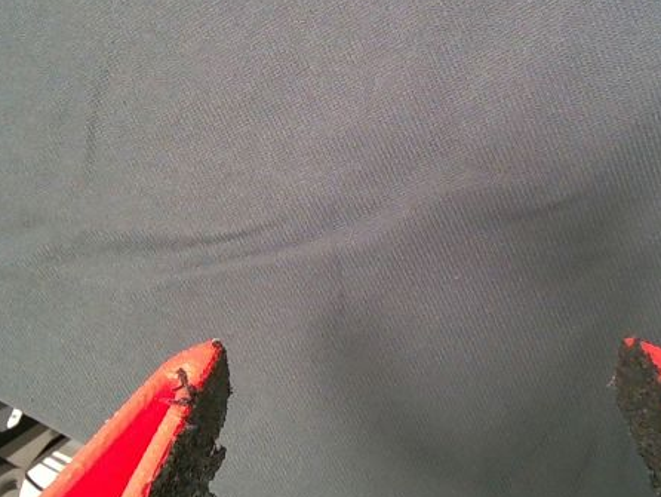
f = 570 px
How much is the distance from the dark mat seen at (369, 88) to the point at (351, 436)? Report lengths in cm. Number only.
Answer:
9.8
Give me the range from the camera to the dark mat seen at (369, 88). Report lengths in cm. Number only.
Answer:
13.7
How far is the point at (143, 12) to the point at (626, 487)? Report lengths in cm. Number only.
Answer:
18.0
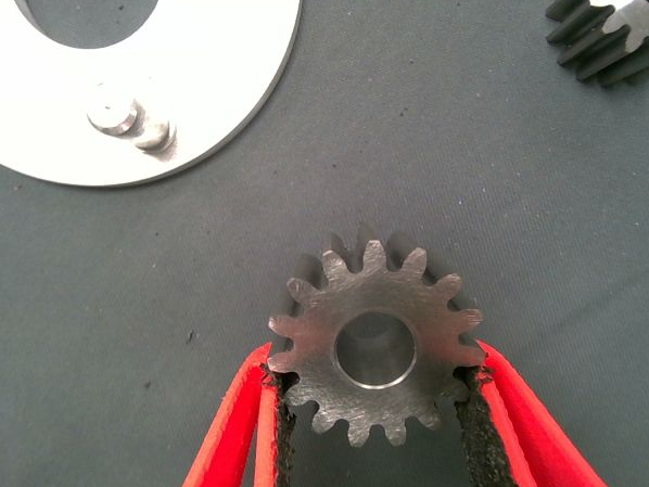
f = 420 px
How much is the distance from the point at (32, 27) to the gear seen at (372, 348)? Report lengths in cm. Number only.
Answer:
14.6
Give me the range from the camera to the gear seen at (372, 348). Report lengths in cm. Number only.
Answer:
8.9
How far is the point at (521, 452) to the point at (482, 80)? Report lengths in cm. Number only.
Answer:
12.0
